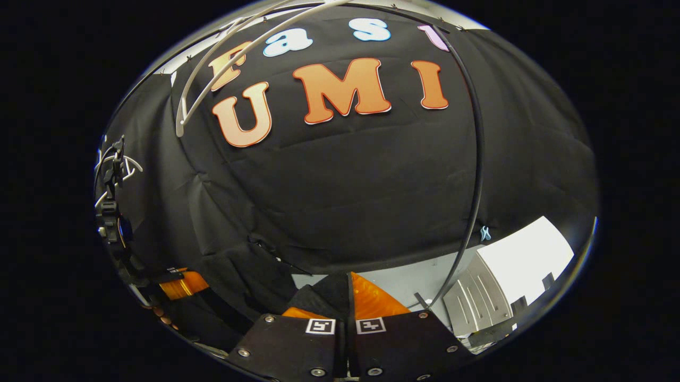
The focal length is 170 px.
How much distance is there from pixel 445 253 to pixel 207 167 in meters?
1.79

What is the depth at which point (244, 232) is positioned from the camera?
3.039 ft

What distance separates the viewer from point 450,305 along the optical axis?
0.61m

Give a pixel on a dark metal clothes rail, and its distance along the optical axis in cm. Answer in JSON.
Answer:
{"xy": [479, 159], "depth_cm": 26.9}

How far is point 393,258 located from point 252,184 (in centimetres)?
114.3

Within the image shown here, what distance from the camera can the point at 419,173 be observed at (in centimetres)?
80.3

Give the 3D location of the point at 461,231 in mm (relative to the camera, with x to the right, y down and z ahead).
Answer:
(950, 325, 1051)

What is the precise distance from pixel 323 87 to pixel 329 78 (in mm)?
58

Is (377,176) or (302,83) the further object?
(377,176)

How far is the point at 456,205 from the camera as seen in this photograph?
0.91 m

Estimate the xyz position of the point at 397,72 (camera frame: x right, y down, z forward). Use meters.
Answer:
(0.253, -0.625, 0.530)

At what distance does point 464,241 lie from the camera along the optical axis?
38.4 centimetres

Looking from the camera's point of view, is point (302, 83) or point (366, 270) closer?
point (302, 83)

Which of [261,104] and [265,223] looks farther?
[265,223]

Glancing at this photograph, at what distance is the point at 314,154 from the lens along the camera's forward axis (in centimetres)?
75.7

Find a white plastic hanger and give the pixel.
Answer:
(223, 69)

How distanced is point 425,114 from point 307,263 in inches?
52.78

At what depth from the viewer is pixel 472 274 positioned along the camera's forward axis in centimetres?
46.1

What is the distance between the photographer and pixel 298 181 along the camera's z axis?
832mm
